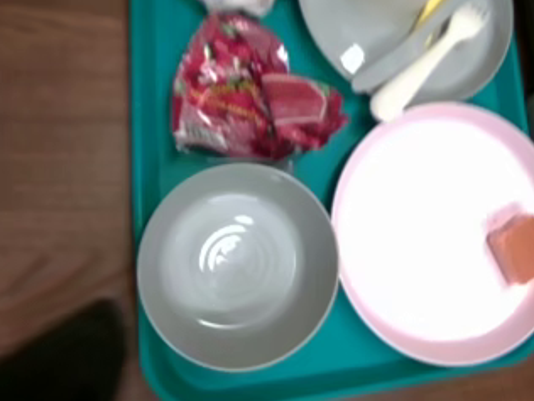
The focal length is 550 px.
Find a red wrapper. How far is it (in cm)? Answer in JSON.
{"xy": [254, 112], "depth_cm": 36.8}
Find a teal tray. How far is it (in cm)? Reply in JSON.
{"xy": [343, 366], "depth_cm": 37.8}
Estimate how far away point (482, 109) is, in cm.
45.5
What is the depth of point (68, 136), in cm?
35.2
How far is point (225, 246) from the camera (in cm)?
36.0
